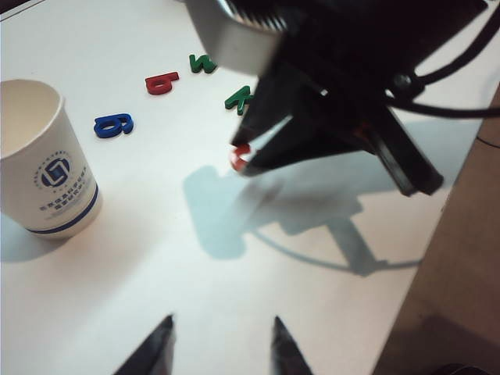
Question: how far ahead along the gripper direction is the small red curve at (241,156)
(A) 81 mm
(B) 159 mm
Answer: B

